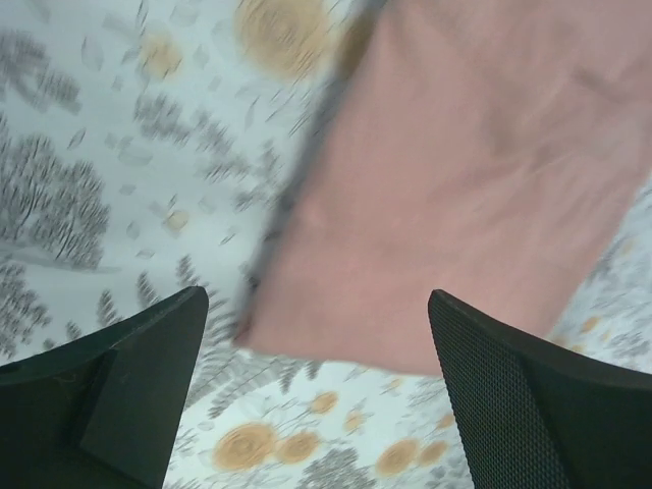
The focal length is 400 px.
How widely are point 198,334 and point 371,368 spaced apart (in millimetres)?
163

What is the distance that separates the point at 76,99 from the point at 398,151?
145 mm

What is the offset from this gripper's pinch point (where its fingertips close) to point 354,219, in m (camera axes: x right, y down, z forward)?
(0.020, -0.033, 0.058)

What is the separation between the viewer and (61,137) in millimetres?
148

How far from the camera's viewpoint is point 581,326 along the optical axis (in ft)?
1.234

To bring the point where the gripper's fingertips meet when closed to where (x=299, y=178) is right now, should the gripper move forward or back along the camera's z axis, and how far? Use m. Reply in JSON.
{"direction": "forward", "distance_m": 0.046}

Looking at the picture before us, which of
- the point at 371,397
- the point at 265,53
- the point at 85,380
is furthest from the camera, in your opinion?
the point at 371,397

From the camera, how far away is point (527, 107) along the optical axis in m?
0.222

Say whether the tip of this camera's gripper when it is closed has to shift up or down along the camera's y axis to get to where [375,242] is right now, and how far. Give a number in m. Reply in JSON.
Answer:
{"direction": "up", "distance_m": 0.021}

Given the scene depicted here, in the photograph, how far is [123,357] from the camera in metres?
0.087

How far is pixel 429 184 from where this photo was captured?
0.222 m

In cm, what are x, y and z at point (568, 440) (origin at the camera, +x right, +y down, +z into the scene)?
(4.2, 3.2, 6.5)

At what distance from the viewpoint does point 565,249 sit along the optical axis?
29.0cm

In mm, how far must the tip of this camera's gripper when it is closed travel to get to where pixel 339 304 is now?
74

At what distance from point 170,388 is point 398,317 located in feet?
0.521

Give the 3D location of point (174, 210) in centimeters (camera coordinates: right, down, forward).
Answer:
(-6.3, -1.7, 17.7)

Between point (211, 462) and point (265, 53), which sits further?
point (211, 462)

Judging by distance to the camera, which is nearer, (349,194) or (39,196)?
(39,196)

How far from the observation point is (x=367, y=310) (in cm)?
23.1

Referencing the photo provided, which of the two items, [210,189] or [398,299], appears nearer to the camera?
[210,189]

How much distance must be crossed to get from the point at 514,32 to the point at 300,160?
13.8 cm

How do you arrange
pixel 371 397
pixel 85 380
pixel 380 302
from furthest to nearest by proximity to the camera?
pixel 371 397 > pixel 380 302 > pixel 85 380

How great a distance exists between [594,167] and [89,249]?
301 mm

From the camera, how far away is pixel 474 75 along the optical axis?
8.32 inches

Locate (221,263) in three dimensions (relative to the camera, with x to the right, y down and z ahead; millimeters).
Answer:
(-47, 7, 196)

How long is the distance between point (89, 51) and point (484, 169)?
0.667ft

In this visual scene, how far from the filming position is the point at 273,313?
8.09 inches
